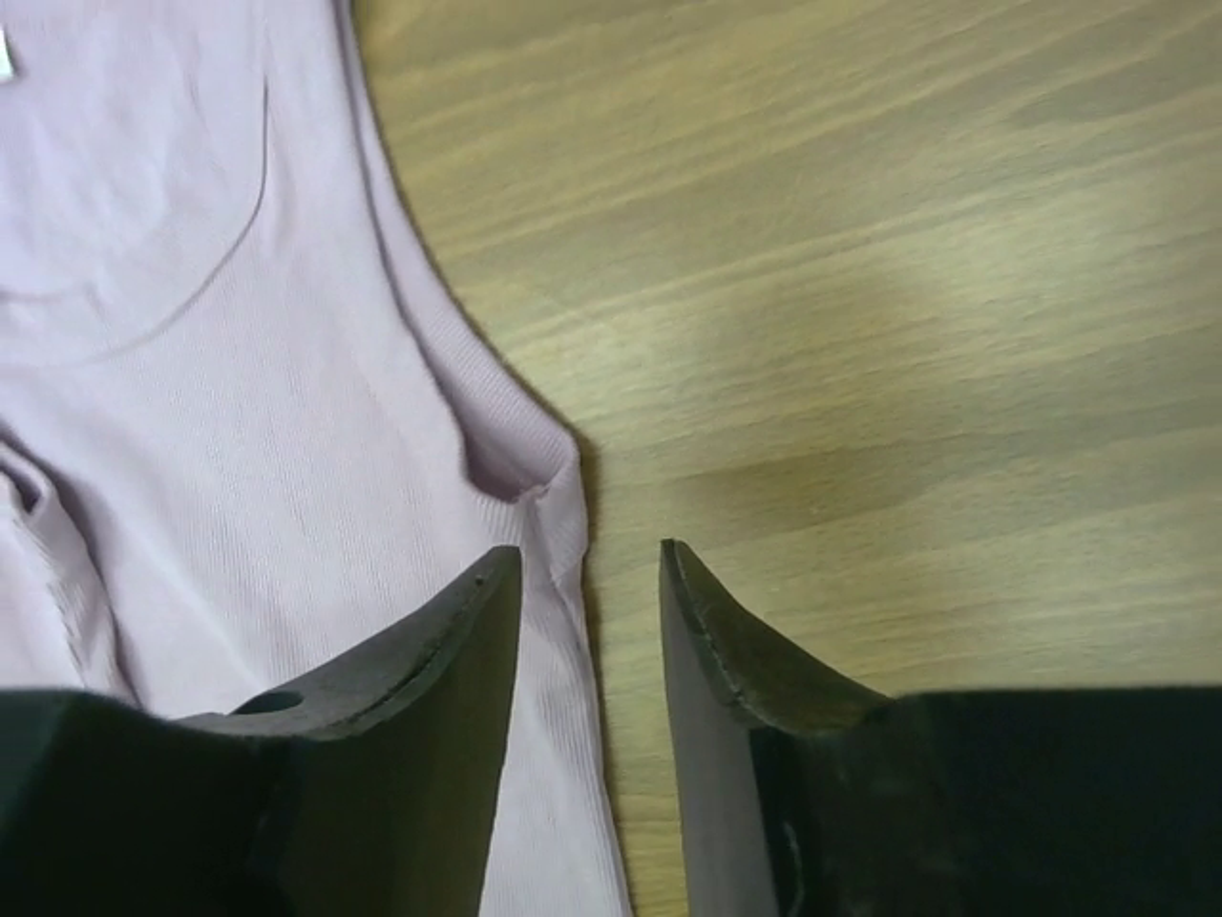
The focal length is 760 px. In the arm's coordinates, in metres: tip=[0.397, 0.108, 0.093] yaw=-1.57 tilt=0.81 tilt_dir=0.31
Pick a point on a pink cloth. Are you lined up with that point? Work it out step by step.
Pink cloth: at (264, 438)
Where the gripper would land if it went straight down: (670, 505)
Error right in the image ≈ -0.140 m
Error up in the image ≈ 0.017 m
Image right, in the arm's axes = (cos(yaw), sin(yaw)) = (cos(-1.57), sin(-1.57)) = (0.001, -1.000)
Image up, in the arm's axes = (-sin(yaw), cos(yaw)) = (1.000, 0.001)
Move = error right · image right + error up · image up = -0.140 · (0.001, -1.000) + 0.017 · (1.000, 0.001) = (0.017, 0.140) m
New position = tip + move = (0.397, 0.108) + (0.017, 0.140) = (0.414, 0.248) m
Length of the move = √(0.017² + 0.140²) = 0.141 m
Lined up (within 0.02 m)? 0.141 ≥ 0.02, so no
